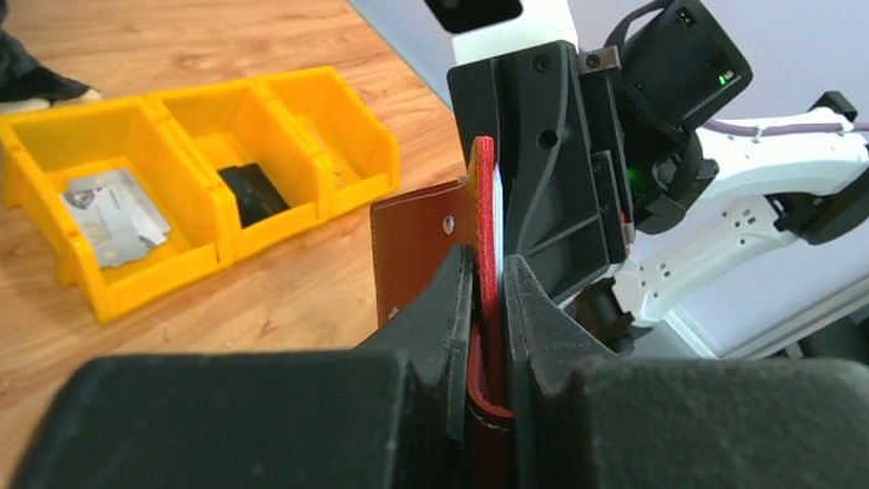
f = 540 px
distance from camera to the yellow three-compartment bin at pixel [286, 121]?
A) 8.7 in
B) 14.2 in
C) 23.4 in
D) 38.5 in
C)
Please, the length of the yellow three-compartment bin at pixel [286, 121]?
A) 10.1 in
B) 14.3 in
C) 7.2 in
B)
